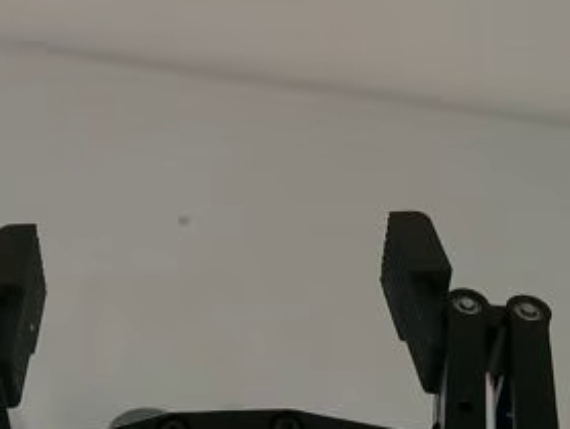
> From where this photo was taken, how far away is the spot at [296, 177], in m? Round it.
0.47 meters
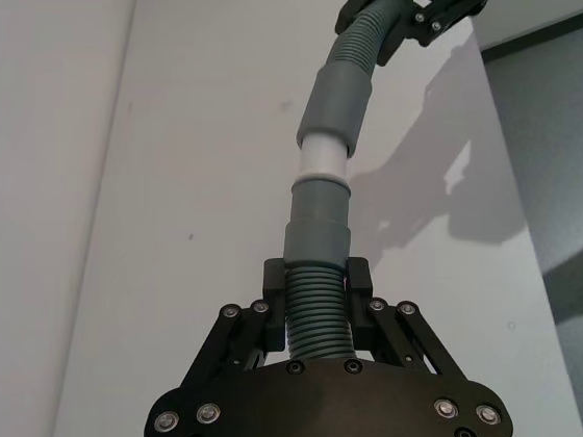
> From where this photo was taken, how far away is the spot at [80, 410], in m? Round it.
0.37 meters
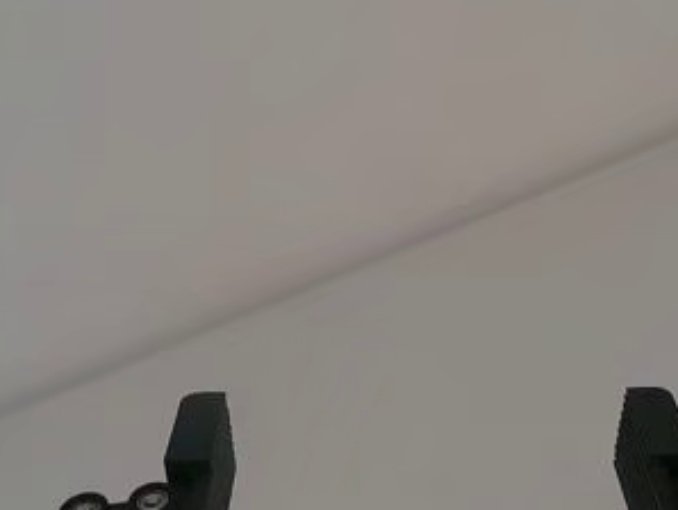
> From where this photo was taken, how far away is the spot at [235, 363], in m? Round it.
0.44 meters
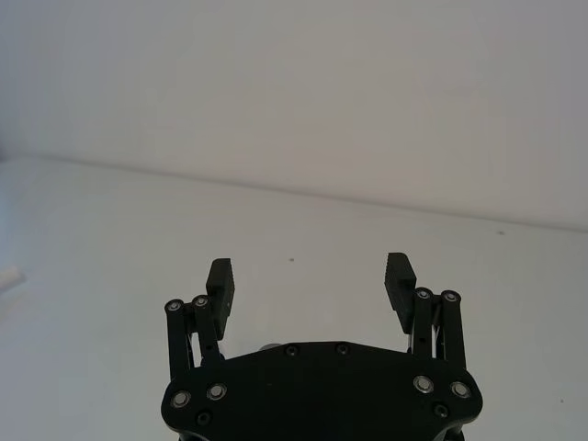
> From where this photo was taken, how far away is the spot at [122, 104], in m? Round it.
0.54 meters
